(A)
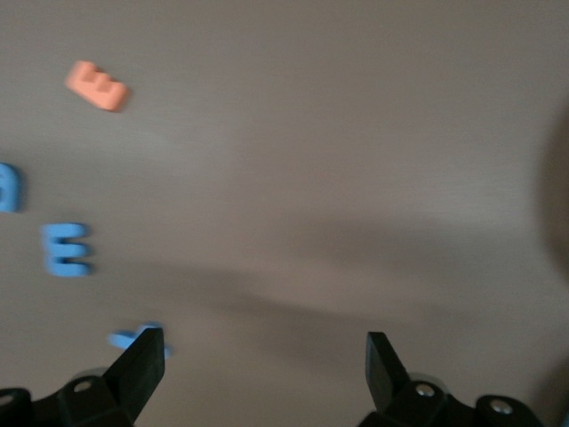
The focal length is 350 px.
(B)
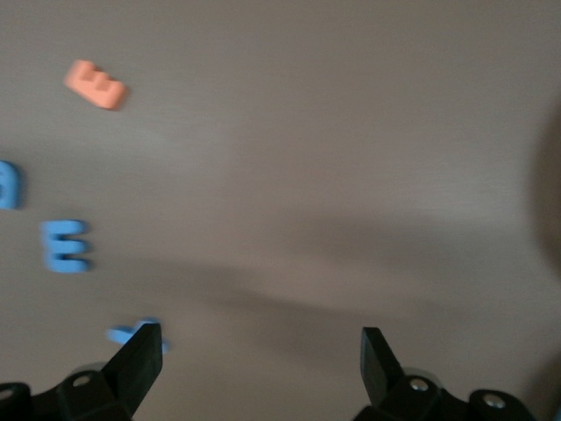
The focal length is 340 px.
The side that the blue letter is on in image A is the left.
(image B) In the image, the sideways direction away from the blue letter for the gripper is right.
